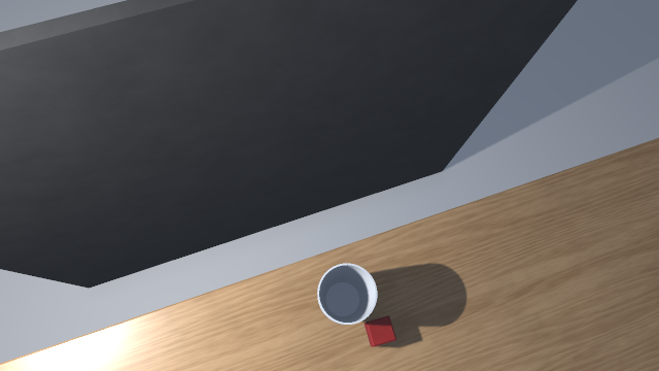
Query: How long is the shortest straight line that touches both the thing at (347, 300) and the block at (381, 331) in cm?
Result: 1.0
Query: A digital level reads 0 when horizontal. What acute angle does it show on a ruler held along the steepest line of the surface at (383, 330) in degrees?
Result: 0
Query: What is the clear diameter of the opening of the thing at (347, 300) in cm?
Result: 5.8
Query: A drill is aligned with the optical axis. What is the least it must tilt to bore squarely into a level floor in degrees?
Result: 18
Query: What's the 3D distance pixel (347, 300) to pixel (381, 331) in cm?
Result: 5.6
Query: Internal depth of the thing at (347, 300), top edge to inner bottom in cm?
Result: 8.0
